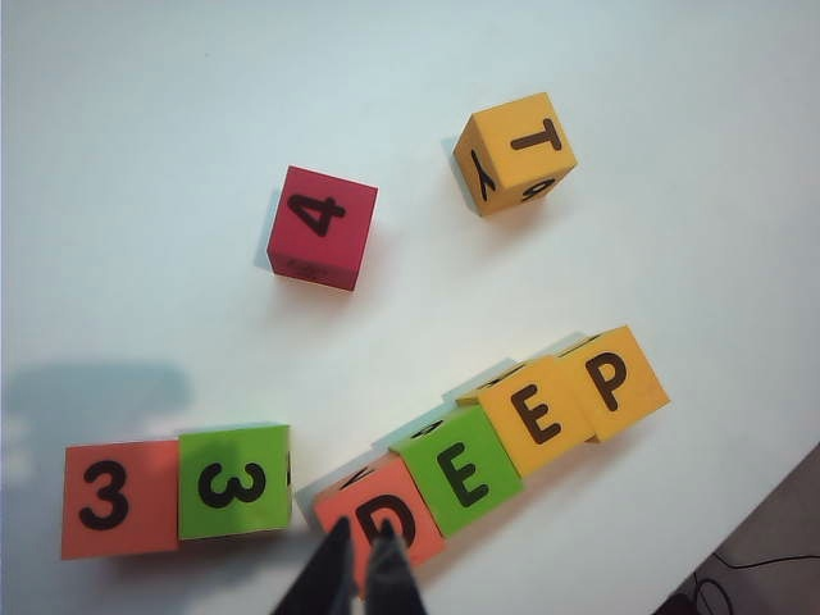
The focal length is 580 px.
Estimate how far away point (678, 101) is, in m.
0.433
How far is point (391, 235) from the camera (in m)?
0.375
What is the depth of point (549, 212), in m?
0.398
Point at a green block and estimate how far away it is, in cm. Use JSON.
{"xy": [463, 470], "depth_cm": 30.6}
